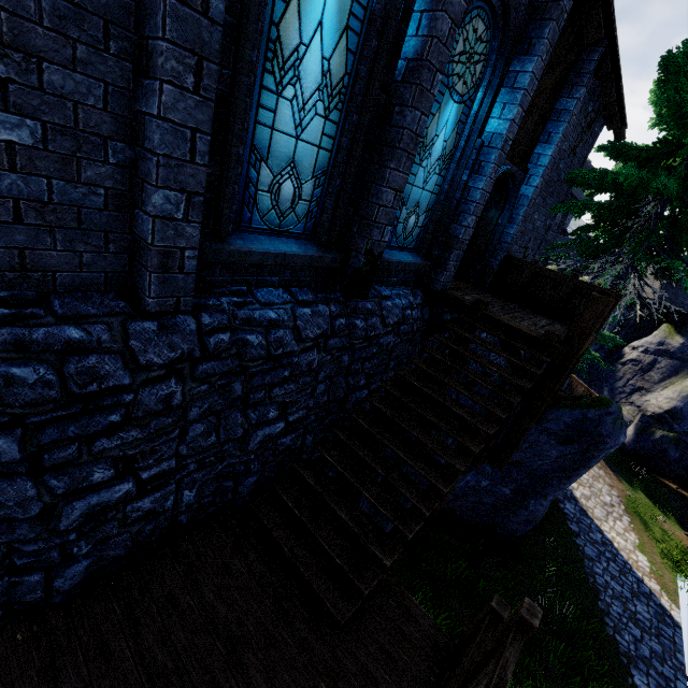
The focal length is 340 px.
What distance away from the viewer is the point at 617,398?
2275 centimetres

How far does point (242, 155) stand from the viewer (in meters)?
3.57

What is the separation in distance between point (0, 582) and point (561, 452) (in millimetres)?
11239

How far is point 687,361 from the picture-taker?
835 inches

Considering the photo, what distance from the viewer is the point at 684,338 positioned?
71.7ft

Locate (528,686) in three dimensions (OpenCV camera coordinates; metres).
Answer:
(4.45, 8.26, 8.30)

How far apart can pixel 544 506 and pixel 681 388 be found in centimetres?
1705

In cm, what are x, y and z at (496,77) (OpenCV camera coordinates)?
(262, -458, 593)

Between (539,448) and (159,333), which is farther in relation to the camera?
(539,448)

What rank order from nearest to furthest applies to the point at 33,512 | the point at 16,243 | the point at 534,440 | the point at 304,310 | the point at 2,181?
the point at 2,181
the point at 16,243
the point at 33,512
the point at 304,310
the point at 534,440

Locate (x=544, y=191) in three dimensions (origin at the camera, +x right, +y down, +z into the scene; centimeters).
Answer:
(622, -472, 1066)

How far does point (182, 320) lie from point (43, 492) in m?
1.92

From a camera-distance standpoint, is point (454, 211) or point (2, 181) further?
point (454, 211)

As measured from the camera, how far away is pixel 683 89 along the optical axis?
848cm

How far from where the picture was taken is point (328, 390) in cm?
592

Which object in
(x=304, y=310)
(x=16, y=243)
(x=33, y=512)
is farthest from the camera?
(x=304, y=310)

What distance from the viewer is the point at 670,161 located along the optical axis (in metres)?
10.1

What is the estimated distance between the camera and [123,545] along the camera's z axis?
12.5 feet

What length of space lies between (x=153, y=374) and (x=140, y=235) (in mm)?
1305

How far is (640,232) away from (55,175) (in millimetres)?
12459

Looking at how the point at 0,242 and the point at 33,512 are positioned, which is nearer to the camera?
the point at 0,242

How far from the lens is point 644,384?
22125 millimetres

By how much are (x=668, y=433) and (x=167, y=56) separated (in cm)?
2761
